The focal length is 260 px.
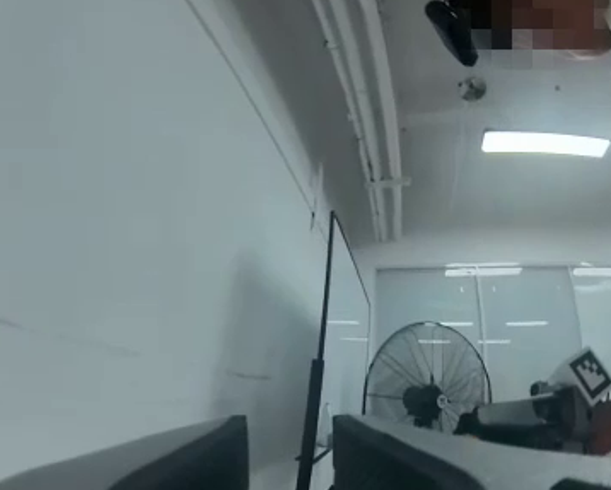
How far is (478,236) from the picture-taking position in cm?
265.3

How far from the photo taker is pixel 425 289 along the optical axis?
2.586 m

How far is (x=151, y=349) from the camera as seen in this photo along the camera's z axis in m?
0.495

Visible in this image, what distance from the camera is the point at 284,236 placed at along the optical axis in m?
1.280

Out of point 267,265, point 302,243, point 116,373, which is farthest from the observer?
point 302,243

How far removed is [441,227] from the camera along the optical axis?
284.3 cm

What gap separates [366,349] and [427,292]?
3.995 ft

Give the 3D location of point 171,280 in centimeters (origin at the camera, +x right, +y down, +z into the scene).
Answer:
(-33.6, 8.2, 59.1)

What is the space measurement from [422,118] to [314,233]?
6.263 ft

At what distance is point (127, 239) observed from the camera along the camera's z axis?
0.488m

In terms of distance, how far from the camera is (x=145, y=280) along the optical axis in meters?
0.519

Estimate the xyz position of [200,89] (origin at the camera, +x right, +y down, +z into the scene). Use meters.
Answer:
(-0.334, -0.526, 0.774)

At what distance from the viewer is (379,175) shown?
212.8 centimetres

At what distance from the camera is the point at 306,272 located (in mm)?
1539

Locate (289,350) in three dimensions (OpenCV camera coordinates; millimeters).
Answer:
(-79, 525, 1197)

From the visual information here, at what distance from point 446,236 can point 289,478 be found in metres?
2.789

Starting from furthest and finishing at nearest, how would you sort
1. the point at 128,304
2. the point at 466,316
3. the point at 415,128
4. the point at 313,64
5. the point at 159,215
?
the point at 415,128, the point at 466,316, the point at 313,64, the point at 159,215, the point at 128,304

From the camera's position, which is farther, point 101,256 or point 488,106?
point 488,106

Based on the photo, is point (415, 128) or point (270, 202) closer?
point (270, 202)

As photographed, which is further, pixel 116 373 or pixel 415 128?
pixel 415 128

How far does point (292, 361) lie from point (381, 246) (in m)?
2.074

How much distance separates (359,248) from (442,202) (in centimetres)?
119.0

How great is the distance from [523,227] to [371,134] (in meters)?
2.214
